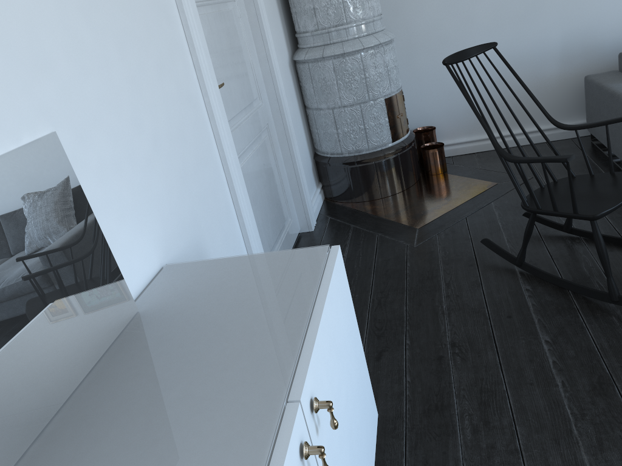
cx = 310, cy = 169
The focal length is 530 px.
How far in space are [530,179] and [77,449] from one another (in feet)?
26.9

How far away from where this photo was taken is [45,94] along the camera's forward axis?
1.26m

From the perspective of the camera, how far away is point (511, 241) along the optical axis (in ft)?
9.09

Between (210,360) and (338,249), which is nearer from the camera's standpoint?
(338,249)

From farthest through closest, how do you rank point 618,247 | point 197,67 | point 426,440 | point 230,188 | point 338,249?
1. point 618,247
2. point 230,188
3. point 197,67
4. point 426,440
5. point 338,249

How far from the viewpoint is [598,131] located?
11.7ft

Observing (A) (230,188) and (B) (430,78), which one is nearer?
(A) (230,188)

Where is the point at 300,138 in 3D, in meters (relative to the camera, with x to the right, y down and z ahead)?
(-0.07, -0.21, 3.58)

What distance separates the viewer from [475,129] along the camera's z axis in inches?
162

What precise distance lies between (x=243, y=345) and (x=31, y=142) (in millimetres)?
9206

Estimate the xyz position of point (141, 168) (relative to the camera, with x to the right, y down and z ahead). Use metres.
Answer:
(-0.51, 0.00, 1.61)

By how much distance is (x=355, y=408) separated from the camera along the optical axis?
1.39 metres

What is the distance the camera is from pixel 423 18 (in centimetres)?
389

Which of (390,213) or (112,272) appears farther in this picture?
(390,213)

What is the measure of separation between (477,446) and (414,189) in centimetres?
219

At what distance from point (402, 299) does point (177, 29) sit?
154cm

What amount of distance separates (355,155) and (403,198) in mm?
433

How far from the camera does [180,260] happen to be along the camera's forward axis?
1763 mm

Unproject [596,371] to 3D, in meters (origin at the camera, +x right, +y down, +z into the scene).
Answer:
(0.98, 0.69, 1.83)

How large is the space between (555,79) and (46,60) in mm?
3569

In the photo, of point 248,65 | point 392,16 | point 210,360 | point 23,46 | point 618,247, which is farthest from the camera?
point 210,360

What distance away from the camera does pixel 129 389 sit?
9.08 m

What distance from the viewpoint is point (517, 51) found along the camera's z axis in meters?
3.86
